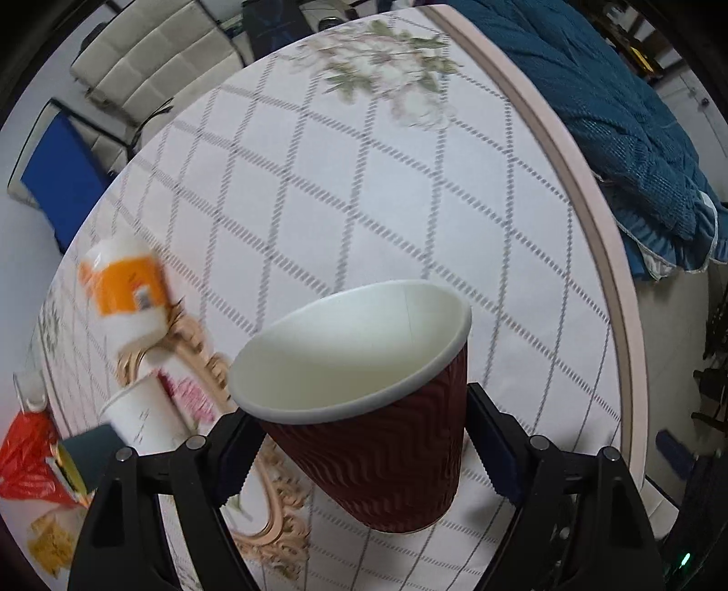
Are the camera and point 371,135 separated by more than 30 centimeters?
No.
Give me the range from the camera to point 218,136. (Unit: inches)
7.6 inches.
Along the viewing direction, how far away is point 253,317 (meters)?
0.194 meters.
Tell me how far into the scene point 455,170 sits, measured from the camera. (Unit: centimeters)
17.5 centimeters.
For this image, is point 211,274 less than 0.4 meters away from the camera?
Yes.
